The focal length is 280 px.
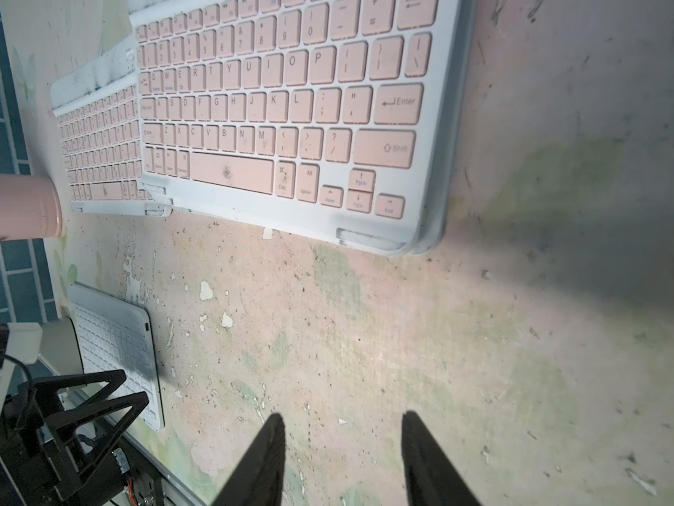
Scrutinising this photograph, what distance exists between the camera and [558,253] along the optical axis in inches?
4.83

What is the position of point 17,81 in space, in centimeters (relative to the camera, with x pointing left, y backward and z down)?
(50.1, -44.9, -24.9)

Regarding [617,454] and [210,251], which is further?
[210,251]

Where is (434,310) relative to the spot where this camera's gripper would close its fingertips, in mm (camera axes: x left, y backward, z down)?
(-53, -60, -24)

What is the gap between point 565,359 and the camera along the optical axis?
0.126 m

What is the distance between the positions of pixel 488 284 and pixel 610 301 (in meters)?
0.044

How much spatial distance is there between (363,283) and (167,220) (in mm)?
217

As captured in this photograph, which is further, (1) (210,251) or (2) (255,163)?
(1) (210,251)

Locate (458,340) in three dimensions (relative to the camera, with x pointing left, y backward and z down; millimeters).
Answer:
(-64, -149, 43)

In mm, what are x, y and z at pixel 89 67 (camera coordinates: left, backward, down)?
(270, -313, -188)

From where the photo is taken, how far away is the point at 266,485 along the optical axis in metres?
0.070

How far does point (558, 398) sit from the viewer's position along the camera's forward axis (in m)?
0.130

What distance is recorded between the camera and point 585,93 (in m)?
0.112

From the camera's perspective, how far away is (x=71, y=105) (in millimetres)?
348

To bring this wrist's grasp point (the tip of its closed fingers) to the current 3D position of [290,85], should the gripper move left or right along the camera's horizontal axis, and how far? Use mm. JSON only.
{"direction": "left", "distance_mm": 24}

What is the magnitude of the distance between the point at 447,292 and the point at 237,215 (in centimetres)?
14.0

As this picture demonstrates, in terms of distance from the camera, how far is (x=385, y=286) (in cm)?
16.6

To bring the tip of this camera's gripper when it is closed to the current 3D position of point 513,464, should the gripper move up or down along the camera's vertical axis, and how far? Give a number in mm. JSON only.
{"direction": "down", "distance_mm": 47}

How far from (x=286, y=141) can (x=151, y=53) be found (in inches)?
5.59

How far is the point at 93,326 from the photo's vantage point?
41.2 centimetres

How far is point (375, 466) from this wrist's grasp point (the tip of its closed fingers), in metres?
0.127

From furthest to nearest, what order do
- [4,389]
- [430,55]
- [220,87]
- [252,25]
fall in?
[4,389]
[220,87]
[252,25]
[430,55]

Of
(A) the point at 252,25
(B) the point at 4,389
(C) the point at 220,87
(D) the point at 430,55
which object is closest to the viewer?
(D) the point at 430,55

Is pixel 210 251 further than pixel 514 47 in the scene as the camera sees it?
Yes

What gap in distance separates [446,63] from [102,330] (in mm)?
497

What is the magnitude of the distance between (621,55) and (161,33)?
252mm

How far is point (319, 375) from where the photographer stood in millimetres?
202
